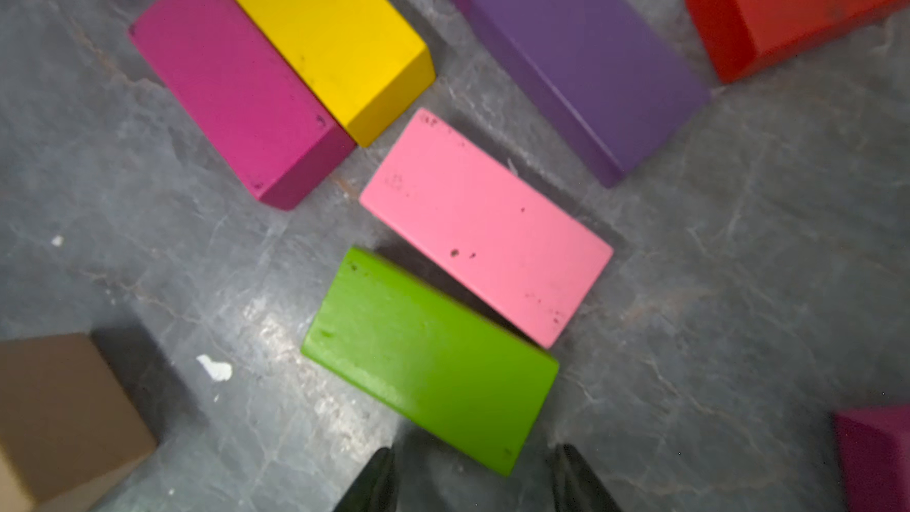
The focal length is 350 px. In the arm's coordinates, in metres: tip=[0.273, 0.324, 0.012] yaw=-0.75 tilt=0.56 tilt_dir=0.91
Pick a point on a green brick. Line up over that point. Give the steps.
Green brick: at (421, 352)
Spot straight below the gripper: (477, 457)
Gap right in the image ~ -0.014 m
Gap up in the image ~ 0.029 m
Image right, in the arm's axes = (cos(yaw), sin(yaw)) = (cos(-0.75), sin(-0.75)) = (0.732, -0.682)
Image up, in the arm's axes = (-sin(yaw), cos(yaw)) = (0.682, 0.732)
Move = gap right * image right + gap up * image up = -0.014 * (0.732, -0.682) + 0.029 * (0.682, 0.732) = (0.010, 0.031) m
Target = tip + move = (0.273, 0.324) + (0.010, 0.031) = (0.283, 0.355) m
Distance to move = sqrt(0.010**2 + 0.031**2) = 0.033 m
Lined up already (within 0.02 m)? 0.033 >= 0.02, so no
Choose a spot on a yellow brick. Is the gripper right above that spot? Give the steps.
Yellow brick: at (336, 28)
Spot straight below the gripper: (477, 457)
Gap right in the image ~ -0.038 m
Gap up in the image ~ 0.108 m
Image right, in the arm's axes = (cos(yaw), sin(yaw)) = (cos(-0.75), sin(-0.75)) = (0.732, -0.682)
Image up, in the arm's axes = (-sin(yaw), cos(yaw)) = (0.682, 0.732)
Move = gap right * image right + gap up * image up = -0.038 * (0.732, -0.682) + 0.108 * (0.682, 0.732) = (0.046, 0.105) m
Target = tip + move = (0.273, 0.324) + (0.046, 0.105) = (0.319, 0.429) m
Distance to move = sqrt(0.046**2 + 0.105**2) = 0.115 m
Lined up (within 0.02 m)? 0.115 >= 0.02, so no
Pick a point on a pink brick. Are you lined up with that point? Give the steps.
Pink brick: at (242, 94)
Spot straight below the gripper: (477, 457)
Gap right in the image ~ -0.063 m
Gap up in the image ~ 0.092 m
Image right, in the arm's axes = (cos(yaw), sin(yaw)) = (cos(-0.75), sin(-0.75)) = (0.732, -0.682)
Image up, in the arm's axes = (-sin(yaw), cos(yaw)) = (0.682, 0.732)
Move = gap right * image right + gap up * image up = -0.063 * (0.732, -0.682) + 0.092 * (0.682, 0.732) = (0.017, 0.110) m
Target = tip + move = (0.273, 0.324) + (0.017, 0.110) = (0.290, 0.434) m
Distance to move = sqrt(0.017**2 + 0.110**2) = 0.111 m
Lined up (within 0.02 m)? 0.111 >= 0.02, so no
